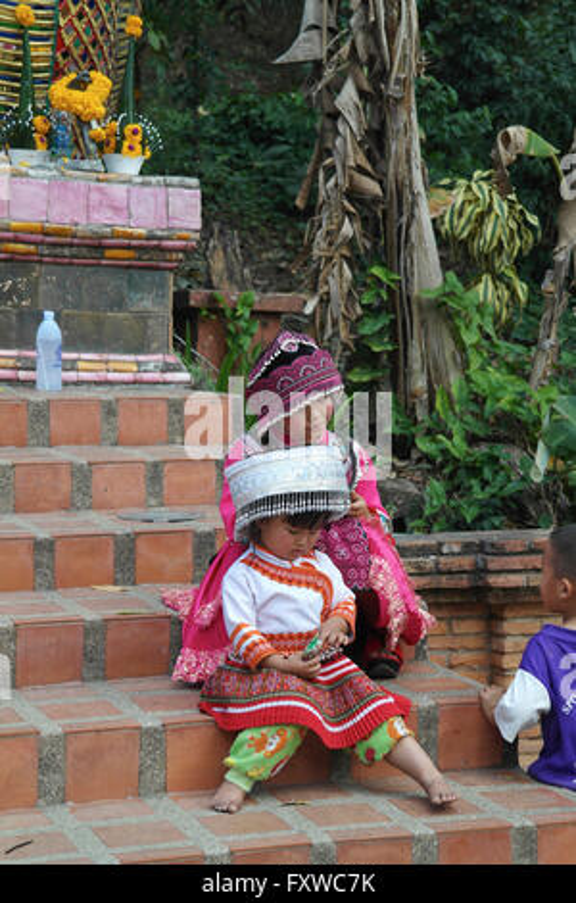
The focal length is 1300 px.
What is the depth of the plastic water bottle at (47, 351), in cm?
587.9
